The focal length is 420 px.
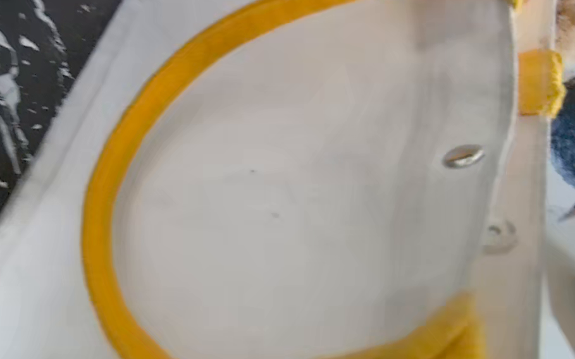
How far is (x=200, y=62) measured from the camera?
19.6cm

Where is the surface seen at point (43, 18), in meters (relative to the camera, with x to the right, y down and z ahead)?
(-0.159, -0.101, 0.256)

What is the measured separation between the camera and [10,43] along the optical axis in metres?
0.23

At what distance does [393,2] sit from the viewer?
171 millimetres

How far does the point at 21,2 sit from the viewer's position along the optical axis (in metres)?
0.24

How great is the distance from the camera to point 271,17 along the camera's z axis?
17.9 cm

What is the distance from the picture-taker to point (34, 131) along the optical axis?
0.24 metres

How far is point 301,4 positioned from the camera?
0.573 ft

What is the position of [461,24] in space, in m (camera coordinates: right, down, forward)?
(0.051, -0.045, 0.157)

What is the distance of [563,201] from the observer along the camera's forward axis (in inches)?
22.30

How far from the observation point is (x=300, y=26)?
0.19 meters
